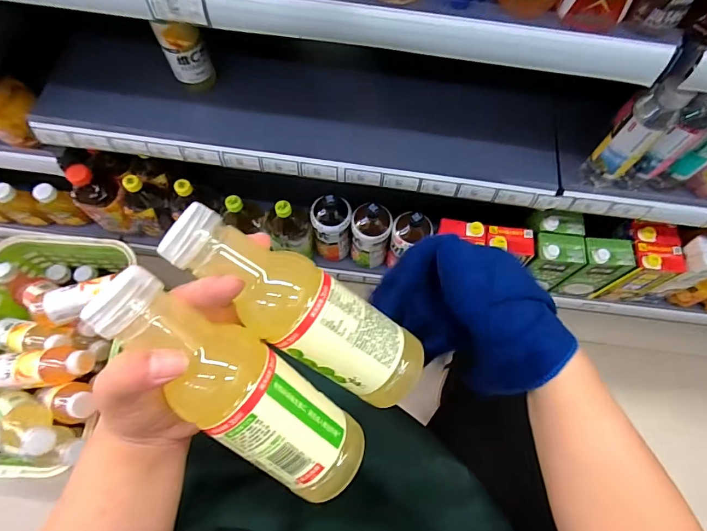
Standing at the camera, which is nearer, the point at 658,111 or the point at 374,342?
the point at 374,342

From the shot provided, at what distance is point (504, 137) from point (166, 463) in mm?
996

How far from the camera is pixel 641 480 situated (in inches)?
10.33

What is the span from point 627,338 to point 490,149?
1.11 m

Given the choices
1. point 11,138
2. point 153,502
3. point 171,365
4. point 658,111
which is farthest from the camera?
point 11,138

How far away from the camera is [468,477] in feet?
1.39

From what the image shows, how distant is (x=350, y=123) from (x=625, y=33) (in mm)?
733

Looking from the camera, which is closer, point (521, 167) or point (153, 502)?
point (153, 502)

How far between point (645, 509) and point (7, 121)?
1027 millimetres

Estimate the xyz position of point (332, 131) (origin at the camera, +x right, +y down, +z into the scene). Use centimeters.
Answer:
(-5.6, -35.9, 108.9)

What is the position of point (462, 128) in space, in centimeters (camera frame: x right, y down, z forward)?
(28.4, -35.5, 104.0)

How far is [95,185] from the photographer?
83.9cm

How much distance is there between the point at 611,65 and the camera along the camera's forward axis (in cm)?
44.7

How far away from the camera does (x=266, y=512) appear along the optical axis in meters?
0.41

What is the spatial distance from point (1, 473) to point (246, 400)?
0.71 m

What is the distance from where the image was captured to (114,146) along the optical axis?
70.5 centimetres

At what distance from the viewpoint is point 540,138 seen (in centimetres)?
96.2

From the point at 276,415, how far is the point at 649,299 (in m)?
1.01

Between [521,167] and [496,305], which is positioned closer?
[496,305]

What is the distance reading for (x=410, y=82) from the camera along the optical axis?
1.03 m

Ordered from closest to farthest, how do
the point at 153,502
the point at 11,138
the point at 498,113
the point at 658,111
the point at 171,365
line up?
the point at 171,365 → the point at 153,502 → the point at 658,111 → the point at 11,138 → the point at 498,113

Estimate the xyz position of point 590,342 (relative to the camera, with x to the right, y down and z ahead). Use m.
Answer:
(1.025, 0.332, 1.715)

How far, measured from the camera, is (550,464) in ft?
1.00
